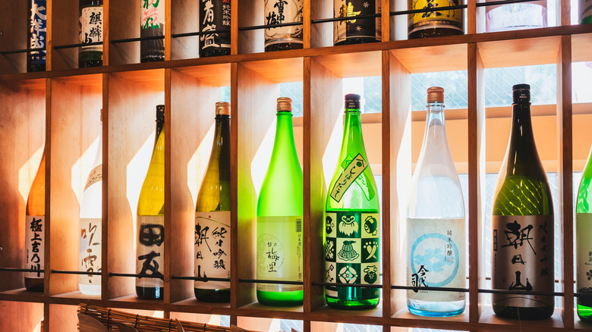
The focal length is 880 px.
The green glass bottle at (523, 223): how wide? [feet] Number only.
0.3
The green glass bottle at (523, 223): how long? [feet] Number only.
1.3
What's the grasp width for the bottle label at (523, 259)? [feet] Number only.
0.3
